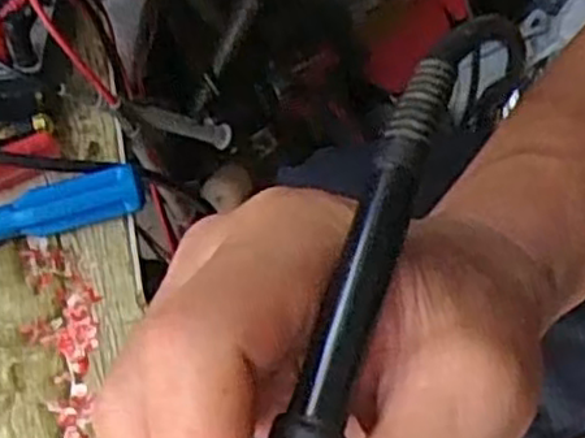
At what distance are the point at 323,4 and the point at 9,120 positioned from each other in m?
0.542

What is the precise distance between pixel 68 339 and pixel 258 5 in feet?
1.909

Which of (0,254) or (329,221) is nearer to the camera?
(329,221)

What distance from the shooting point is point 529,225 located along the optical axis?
25.7 cm

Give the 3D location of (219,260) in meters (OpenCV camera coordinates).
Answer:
(-0.016, 0.009, 0.184)

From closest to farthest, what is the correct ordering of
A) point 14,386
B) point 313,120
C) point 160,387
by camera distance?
point 160,387 < point 14,386 < point 313,120

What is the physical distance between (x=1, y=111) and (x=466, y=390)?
1.079 ft

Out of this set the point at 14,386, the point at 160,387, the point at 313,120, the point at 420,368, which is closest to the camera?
the point at 160,387

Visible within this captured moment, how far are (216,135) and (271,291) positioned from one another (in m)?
0.322

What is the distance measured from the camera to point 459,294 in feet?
0.662

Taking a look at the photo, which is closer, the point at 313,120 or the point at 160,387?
the point at 160,387

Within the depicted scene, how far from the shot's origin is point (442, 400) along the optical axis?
0.607 feet

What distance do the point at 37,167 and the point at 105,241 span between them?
5.2 centimetres

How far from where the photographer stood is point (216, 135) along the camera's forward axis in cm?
49.3

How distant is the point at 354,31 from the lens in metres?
0.974

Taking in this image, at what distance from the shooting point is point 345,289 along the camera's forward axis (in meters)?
0.186

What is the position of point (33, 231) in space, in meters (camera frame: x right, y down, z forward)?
(-0.120, 0.006, 0.394)

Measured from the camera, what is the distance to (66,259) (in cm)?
39.2

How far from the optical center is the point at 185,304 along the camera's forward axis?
0.172m

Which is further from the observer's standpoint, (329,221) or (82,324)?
(82,324)

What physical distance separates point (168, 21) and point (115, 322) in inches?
21.66

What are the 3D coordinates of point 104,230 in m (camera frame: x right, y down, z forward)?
(-0.088, 0.005, 0.402)

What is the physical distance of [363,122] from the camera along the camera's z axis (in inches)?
35.47
